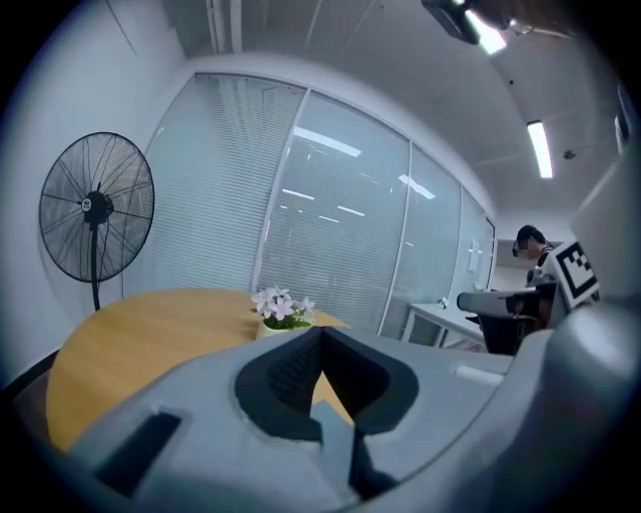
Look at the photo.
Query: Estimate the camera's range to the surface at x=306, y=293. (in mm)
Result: 1027 millimeters
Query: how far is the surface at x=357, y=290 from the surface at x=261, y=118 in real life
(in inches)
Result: 57.8 inches
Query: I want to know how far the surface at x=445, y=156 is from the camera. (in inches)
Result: 56.2 inches
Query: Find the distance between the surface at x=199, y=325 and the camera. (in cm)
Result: 38.8 centimeters
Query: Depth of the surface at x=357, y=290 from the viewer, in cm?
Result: 114.0 centimeters
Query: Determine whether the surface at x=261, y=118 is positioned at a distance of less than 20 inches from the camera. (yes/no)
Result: no
